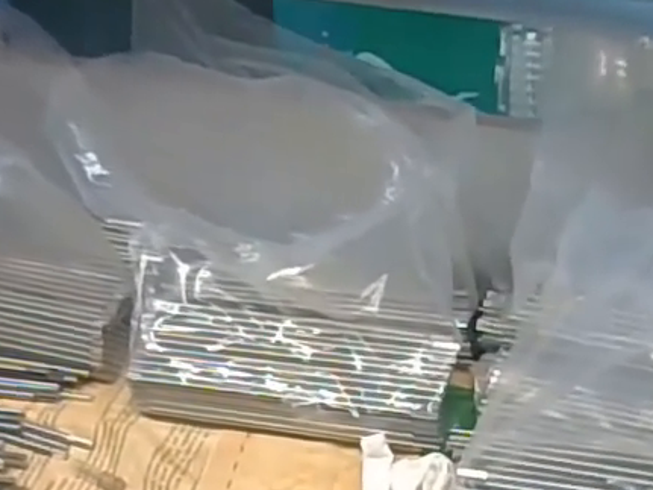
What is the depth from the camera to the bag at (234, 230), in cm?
72.3
